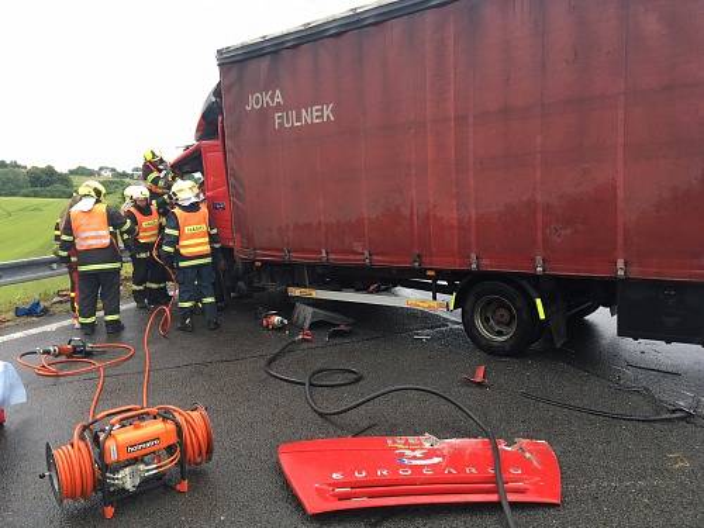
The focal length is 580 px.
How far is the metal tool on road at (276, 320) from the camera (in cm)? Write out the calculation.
Endpoints: (261, 321), (288, 321)
Physical size ≈ 32.0 cm
Apparent size = 288 - 261 = 27 px
Depth = focal length · physical size / apparent size = 580 · 32.0 / 27 = 687.4 cm
